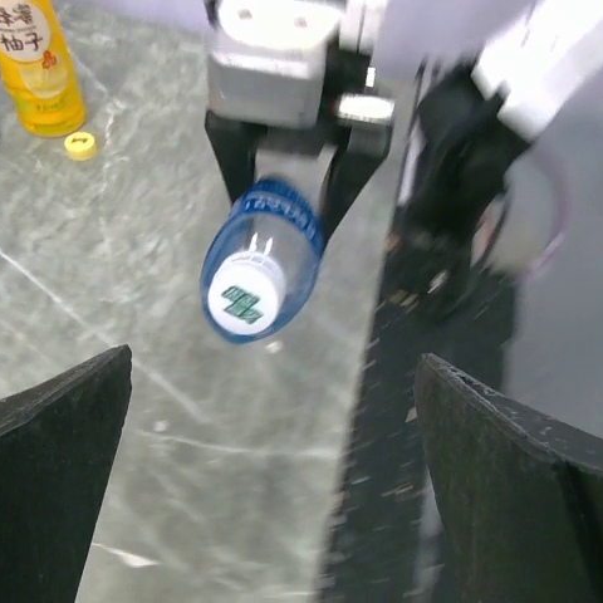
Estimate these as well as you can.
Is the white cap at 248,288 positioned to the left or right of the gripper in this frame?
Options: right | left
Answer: left
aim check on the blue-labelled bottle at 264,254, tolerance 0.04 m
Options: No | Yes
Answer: Yes
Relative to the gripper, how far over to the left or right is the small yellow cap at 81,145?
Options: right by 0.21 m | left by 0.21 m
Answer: left by 0.21 m
